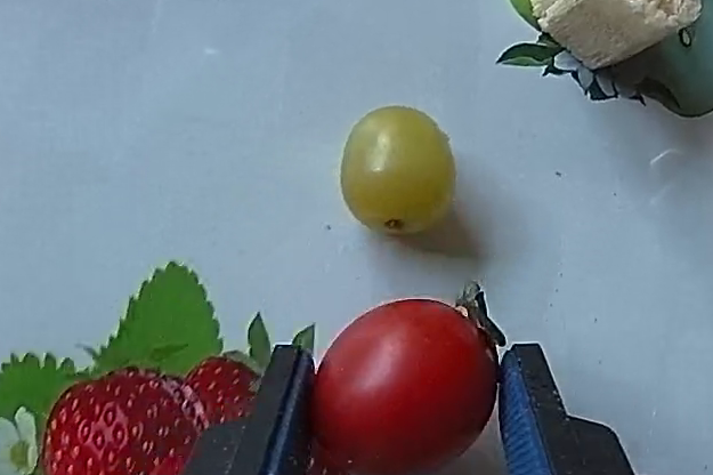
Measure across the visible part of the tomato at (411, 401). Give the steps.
Physical span ≈ 3.0 cm
Edge pixels: (391, 300), (425, 473)
Span in pixels = sqrt((425 - 391)^2 + (473 - 300)^2) = 176 px
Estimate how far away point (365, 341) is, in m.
0.11
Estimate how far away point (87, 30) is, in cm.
14.2
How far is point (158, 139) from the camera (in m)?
0.14
